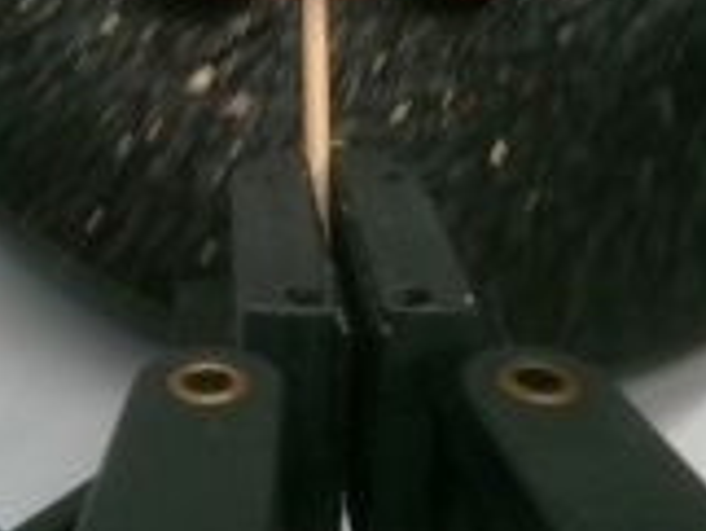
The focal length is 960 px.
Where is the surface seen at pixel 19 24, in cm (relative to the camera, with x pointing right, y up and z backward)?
(-6.5, 4.7, -17.7)

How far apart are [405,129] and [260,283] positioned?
0.403 ft

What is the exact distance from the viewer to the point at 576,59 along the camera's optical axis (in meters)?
0.220

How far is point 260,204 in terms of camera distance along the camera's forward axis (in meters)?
0.088

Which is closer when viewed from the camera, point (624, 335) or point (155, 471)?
point (155, 471)

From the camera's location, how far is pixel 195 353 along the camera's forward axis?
0.074m

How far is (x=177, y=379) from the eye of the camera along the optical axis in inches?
2.79

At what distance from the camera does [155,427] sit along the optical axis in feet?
0.214

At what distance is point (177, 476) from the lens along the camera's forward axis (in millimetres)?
61

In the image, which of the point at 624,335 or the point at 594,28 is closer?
the point at 624,335

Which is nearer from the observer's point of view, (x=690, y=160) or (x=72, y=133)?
(x=72, y=133)

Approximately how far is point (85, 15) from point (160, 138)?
0.036m

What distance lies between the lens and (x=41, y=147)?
0.159 metres

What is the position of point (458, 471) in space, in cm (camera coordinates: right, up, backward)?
(0.7, -1.5, -7.2)

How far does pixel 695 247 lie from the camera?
0.185 meters
